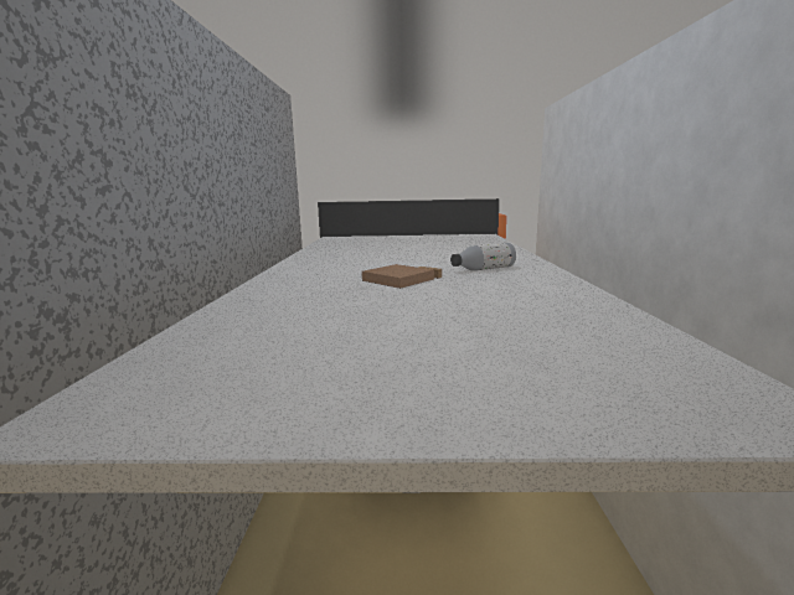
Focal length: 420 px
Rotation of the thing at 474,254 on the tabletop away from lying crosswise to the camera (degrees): 25
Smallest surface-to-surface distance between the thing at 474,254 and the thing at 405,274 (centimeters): 8
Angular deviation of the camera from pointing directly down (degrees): 75
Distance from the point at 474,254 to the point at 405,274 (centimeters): 20
